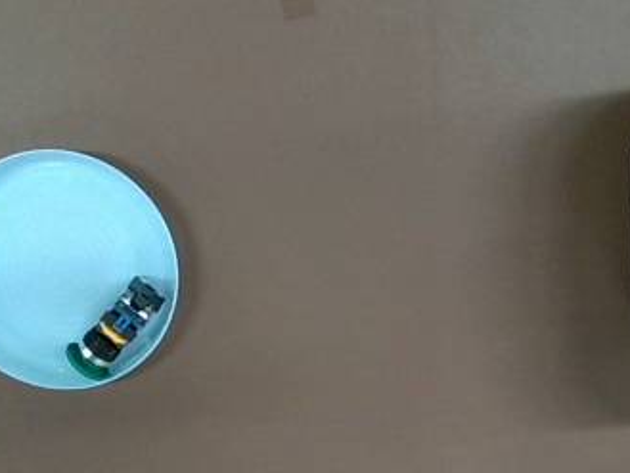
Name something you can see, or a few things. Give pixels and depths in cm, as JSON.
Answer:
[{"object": "green-capped switch", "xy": [123, 330], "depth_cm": 53.8}]

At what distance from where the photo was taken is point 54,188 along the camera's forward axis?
1.838 feet

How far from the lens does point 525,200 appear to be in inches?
21.95

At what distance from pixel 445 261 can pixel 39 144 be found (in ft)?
1.05

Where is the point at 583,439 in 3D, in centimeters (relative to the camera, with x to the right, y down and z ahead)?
(21.2, 16.1, 58.4)

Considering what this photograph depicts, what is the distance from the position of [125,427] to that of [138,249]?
0.15 m

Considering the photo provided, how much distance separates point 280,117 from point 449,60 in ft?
0.42

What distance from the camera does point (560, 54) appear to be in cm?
54.2

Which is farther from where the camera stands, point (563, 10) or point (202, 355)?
point (202, 355)

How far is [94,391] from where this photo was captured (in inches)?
23.06

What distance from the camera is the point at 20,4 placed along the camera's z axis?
0.54 metres

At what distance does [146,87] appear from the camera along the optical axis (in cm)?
55.0

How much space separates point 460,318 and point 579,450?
0.15 m

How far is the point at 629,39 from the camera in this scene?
1.771 feet

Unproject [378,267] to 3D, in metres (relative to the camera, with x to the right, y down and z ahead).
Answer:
(0.048, 0.024, 0.567)

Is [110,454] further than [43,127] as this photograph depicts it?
Yes

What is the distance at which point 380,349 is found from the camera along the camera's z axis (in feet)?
1.89
